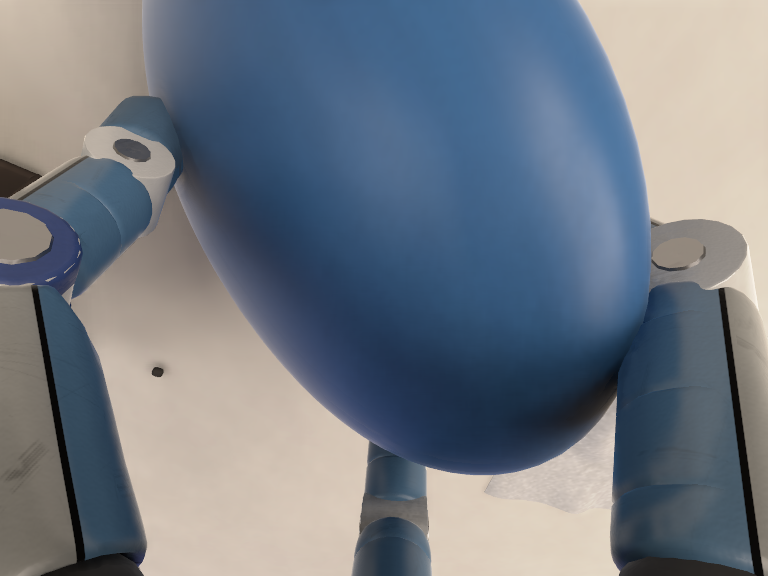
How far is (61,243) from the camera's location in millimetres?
71

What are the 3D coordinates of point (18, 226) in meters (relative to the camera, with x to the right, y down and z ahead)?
(-0.051, -0.009, 0.068)

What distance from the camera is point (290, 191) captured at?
7.9cm

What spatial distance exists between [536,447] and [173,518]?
0.415 meters

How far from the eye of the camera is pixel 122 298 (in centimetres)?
24.3

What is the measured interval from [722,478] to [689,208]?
0.189 m

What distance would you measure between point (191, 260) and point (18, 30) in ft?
0.337

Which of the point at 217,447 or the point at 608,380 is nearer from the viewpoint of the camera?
the point at 608,380

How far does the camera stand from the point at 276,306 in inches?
3.97

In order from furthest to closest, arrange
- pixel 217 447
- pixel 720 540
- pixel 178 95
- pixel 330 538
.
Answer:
1. pixel 330 538
2. pixel 217 447
3. pixel 178 95
4. pixel 720 540

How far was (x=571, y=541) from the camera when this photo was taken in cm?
42.7

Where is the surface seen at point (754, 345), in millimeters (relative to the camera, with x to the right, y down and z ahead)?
(47, 7, 62)

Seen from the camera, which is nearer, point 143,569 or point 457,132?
point 457,132

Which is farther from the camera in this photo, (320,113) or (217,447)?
(217,447)

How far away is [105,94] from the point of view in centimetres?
17.7

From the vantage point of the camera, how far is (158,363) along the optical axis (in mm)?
276

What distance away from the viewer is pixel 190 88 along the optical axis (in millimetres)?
92

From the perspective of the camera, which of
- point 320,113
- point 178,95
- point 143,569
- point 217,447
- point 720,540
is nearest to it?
point 720,540

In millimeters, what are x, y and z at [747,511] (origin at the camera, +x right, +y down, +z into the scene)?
(36, 22, 48)

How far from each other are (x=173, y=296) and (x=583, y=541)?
0.400m

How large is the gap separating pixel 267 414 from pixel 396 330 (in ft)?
0.827

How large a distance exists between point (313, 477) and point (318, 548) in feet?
0.424

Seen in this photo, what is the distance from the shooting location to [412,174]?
65mm
